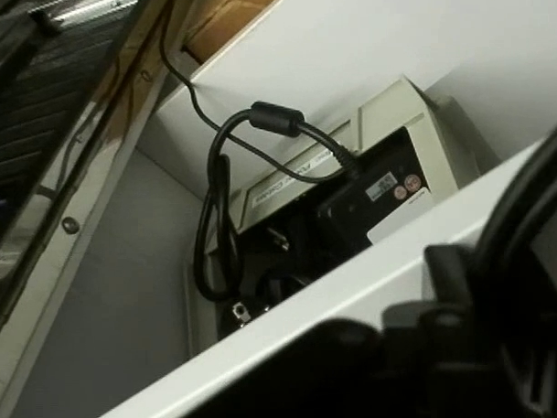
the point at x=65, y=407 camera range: 35.7 centimeters
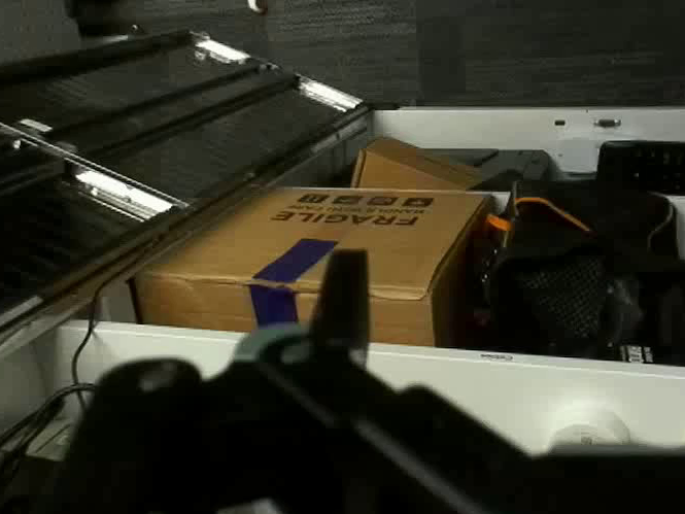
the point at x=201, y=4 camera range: 168.2 centimeters
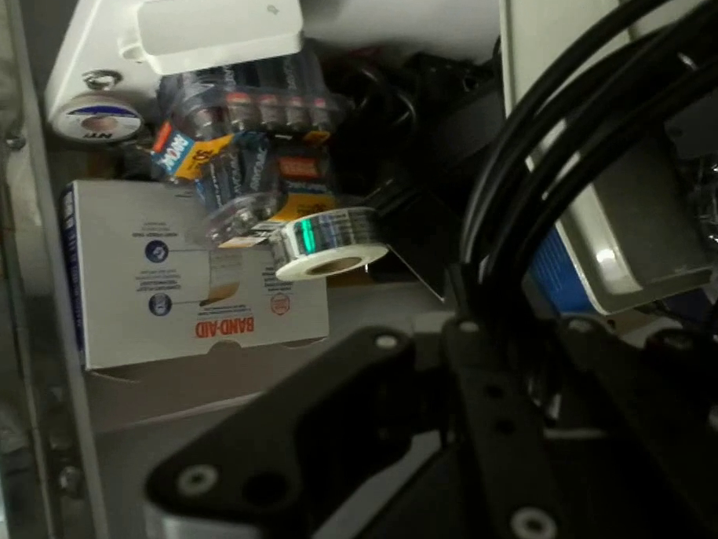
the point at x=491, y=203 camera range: 15.8 centimeters
